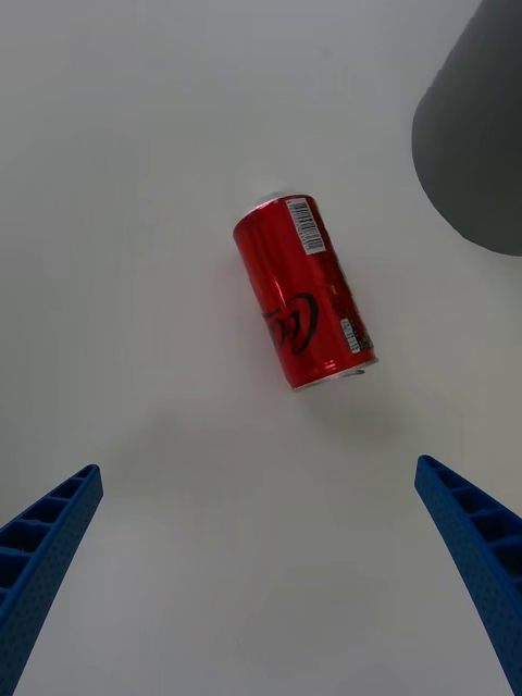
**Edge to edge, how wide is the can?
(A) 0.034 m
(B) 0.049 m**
(B) 0.049 m

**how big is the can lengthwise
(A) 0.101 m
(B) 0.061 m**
(A) 0.101 m

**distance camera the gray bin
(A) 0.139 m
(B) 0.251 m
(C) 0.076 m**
(B) 0.251 m

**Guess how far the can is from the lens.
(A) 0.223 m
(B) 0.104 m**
(A) 0.223 m

